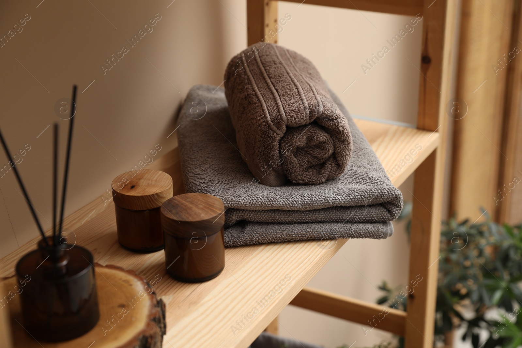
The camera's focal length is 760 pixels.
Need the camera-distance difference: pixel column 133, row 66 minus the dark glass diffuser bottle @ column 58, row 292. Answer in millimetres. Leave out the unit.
377
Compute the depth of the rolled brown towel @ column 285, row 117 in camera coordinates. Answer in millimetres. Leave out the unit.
863
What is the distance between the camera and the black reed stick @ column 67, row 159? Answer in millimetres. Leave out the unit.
635
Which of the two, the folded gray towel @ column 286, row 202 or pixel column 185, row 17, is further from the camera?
pixel column 185, row 17
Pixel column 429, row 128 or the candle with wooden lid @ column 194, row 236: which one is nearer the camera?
candle with wooden lid @ column 194, row 236
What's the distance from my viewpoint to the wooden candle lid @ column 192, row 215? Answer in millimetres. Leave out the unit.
765
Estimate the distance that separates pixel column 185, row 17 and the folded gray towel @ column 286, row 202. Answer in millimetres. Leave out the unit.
397
